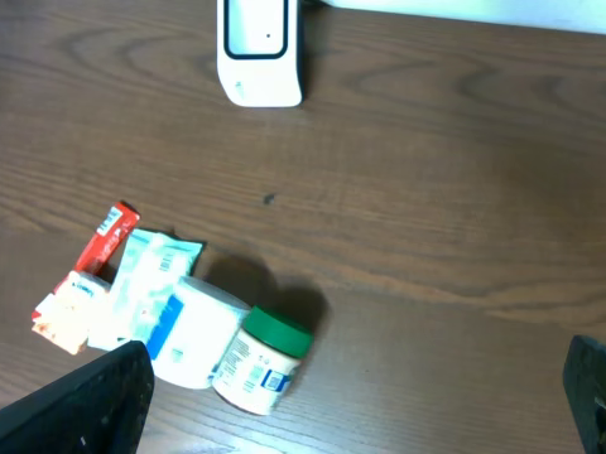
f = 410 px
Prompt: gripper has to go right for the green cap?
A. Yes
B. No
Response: B

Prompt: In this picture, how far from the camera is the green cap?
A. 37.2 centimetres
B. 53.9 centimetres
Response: A

